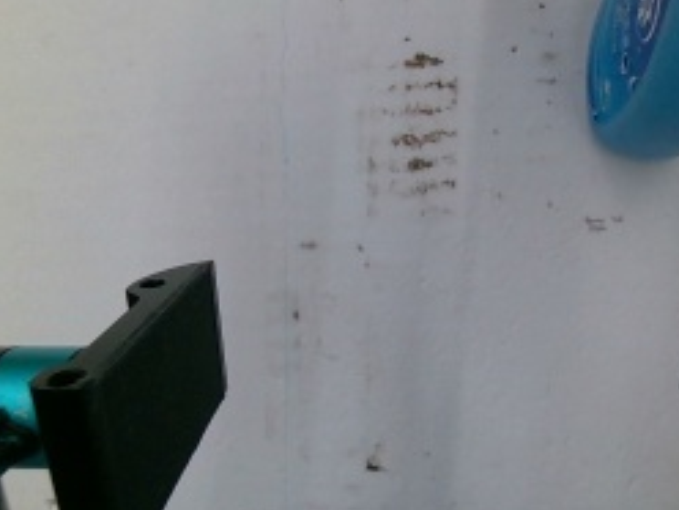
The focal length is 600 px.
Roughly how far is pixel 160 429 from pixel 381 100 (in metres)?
0.21

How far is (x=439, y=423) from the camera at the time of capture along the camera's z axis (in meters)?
0.26

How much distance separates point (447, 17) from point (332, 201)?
0.09 m

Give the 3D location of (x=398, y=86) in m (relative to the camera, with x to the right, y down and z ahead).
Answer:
(0.027, -0.074, 0.263)

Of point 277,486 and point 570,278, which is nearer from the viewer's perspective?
point 570,278

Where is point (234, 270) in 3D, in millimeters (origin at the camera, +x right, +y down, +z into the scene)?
(-47, 7, 276)

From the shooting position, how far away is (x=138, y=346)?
8.0 centimetres

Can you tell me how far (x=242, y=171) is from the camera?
0.906ft

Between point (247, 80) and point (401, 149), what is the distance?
0.249ft

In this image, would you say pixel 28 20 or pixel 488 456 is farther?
pixel 28 20

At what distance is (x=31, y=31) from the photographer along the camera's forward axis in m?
0.30

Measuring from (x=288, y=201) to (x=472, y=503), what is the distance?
15.7cm

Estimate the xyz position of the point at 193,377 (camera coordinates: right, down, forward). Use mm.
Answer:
(-23, 19, 97)

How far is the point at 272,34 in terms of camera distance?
27.4 cm

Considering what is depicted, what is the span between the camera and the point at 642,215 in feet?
0.80

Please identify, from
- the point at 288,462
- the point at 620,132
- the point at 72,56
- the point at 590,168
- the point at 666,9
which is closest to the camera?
the point at 666,9

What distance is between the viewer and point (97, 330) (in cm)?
28.8

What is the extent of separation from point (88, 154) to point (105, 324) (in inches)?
3.11

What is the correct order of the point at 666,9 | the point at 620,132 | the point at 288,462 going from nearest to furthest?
the point at 666,9
the point at 620,132
the point at 288,462

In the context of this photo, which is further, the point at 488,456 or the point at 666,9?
the point at 488,456

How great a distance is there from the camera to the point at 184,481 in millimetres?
280

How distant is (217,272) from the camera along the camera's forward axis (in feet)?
0.91

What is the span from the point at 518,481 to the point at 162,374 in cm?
21.1
